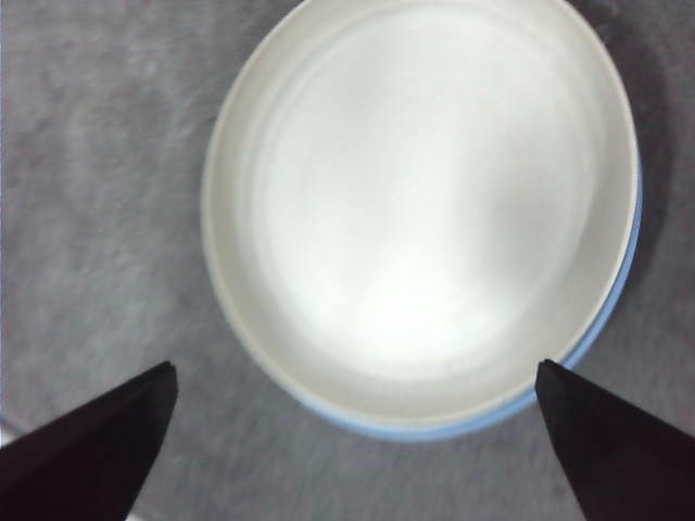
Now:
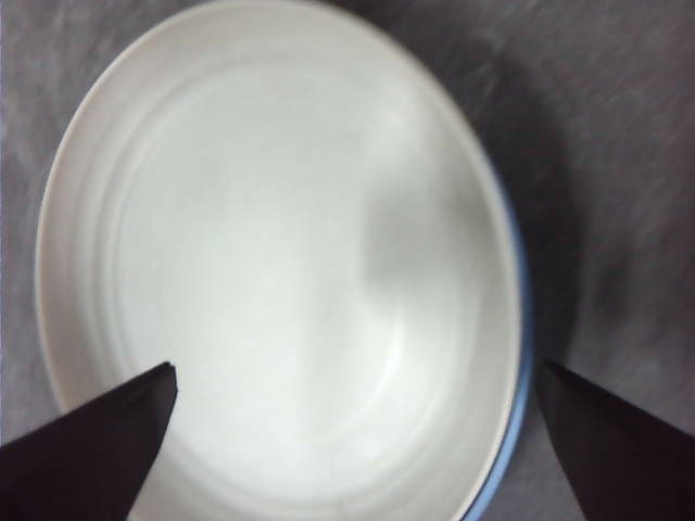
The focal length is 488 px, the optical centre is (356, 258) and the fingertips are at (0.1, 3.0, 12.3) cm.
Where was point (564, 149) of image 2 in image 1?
[664, 88]
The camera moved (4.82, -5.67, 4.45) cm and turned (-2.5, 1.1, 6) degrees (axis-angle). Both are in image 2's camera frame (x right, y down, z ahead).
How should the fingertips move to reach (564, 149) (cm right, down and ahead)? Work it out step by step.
Same point in image 1: (664, 88)
Lens distortion: small
Without the rotation = (664, 88) rotated by (2.5, -1.1, -6) degrees = (636, 35)
Parallax in y = 35 - 149 = -114 px
Pixels from centre = 35 - 258 = -223 px
Depth = (focal length * move down - pixels from centre * move ahead) / parallax = (488 * (-5.67) - (-223) * 4.45) / (-114) = (-2766.96 - (-992.35)) / (-114) = -1774.61 / (-114) = 15.6 cm
Right of the camera = (x - centre x) * depth / focal length = (564 - 356) * 15.6 / 488 = 6.6 cm
Down from the camera = (y - centre y) * depth / focal length = (149 - 258) * 15.6 / 488 = -3.5 cm
Offset = (right, down, depth) - fingertips = (6.6, -3.5, 15.6) - (0.1, 3.0, 12.3) = (6.5, -6.5, 3.3) cm
If I closed now, would that point be between the fingertips? no
